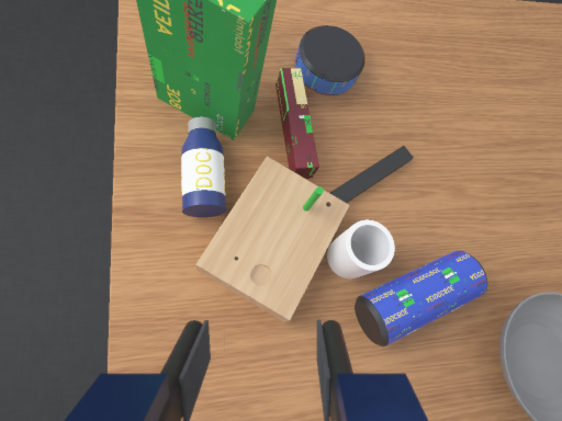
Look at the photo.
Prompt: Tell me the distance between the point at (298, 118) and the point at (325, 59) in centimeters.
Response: 9.2

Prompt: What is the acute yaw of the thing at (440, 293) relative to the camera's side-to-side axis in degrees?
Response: 24

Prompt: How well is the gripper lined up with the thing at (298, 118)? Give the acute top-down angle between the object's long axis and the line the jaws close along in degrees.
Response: 82

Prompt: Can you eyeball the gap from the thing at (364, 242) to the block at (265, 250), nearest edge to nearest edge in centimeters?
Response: 0.6

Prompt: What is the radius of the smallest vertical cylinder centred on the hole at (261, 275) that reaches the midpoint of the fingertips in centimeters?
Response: 6.2

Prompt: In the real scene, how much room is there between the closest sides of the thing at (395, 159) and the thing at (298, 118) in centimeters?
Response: 2.7

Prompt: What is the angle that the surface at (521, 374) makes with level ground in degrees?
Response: 1

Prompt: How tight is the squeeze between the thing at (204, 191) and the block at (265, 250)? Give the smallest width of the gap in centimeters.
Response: 0.6

